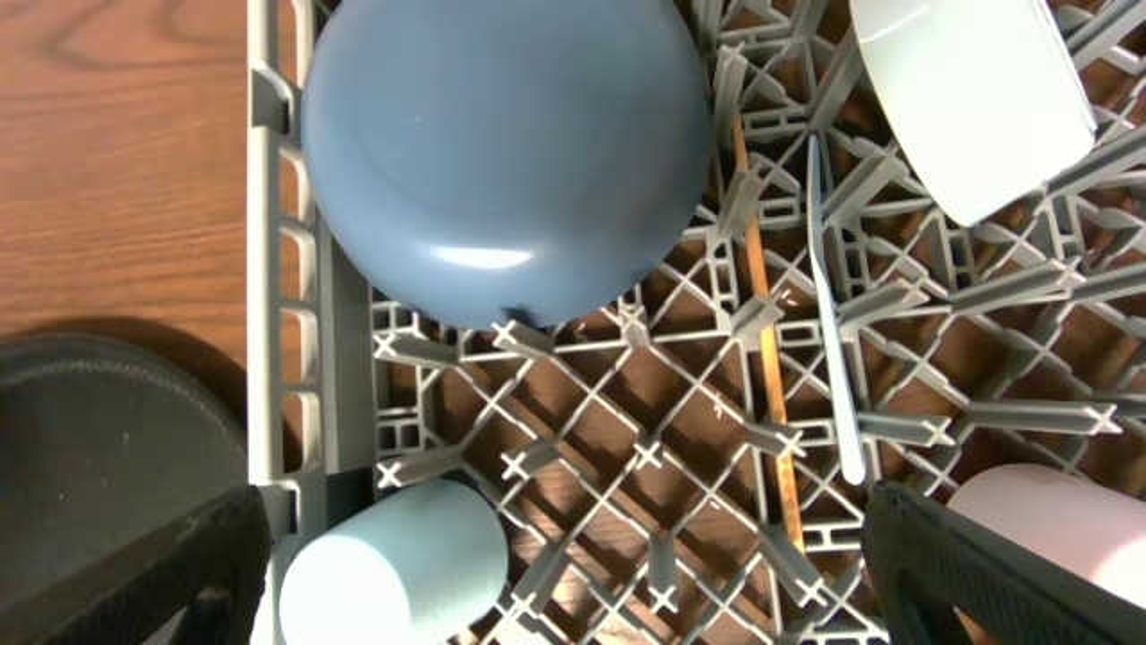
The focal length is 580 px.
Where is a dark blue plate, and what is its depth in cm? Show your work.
Pixel: (502, 146)
Edges: (308, 164), (708, 164)
Size in pixels = 708 - 308 = 400 px
Real size ~ 17.9 cm
Depth = focal length * real size / size in pixels = 580 * 17.9 / 400 = 26.0 cm
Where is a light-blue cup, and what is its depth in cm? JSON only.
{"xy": [387, 565], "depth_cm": 22.2}
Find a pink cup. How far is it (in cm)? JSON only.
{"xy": [1057, 520], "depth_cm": 20.8}
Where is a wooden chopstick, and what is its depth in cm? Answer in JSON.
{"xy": [770, 359], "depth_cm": 28.3}
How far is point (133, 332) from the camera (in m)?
0.374
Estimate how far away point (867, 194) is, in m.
0.252
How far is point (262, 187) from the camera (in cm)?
26.1
